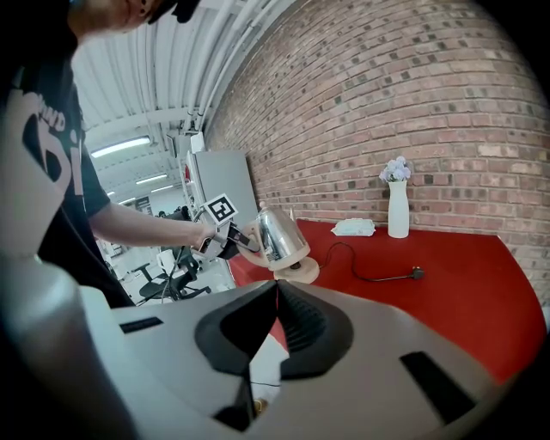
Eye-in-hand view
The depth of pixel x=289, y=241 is 0.36 m.
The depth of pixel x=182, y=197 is 4.29 m.
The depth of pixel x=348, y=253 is 0.46 m.
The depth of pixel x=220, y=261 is 1.17 m.
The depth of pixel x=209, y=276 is 1.73 m.
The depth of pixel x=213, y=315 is 0.05 m.
